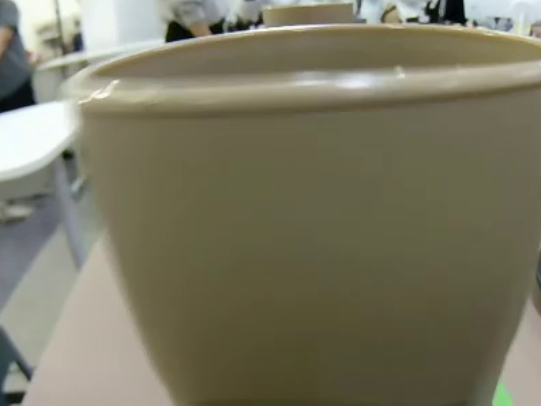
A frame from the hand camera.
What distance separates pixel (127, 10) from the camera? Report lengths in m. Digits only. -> 3.32
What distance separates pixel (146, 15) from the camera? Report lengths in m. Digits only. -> 3.68
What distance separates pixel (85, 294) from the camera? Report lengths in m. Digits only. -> 0.32
